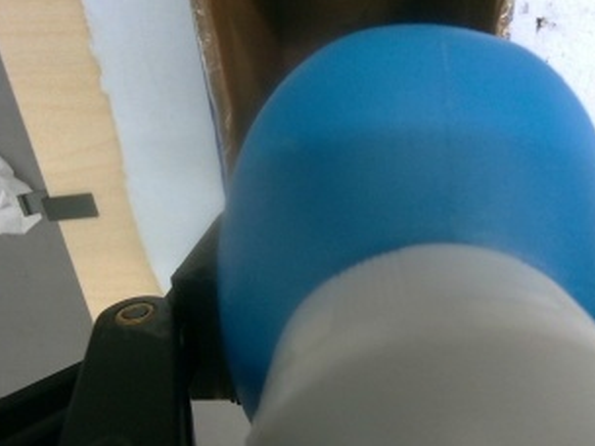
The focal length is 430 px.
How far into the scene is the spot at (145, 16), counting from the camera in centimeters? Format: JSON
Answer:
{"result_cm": 29.0}
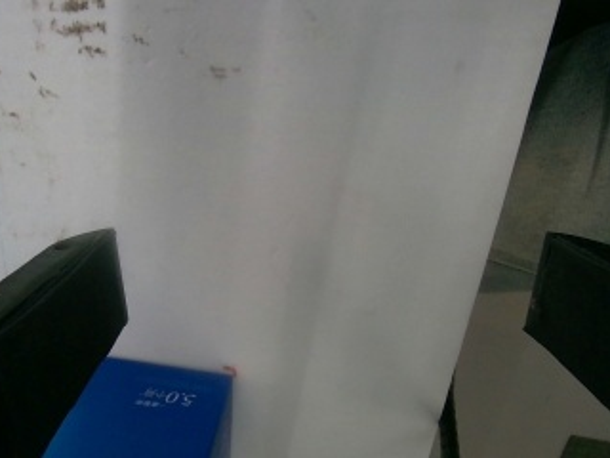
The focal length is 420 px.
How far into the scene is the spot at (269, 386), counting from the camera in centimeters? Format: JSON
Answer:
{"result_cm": 28.1}
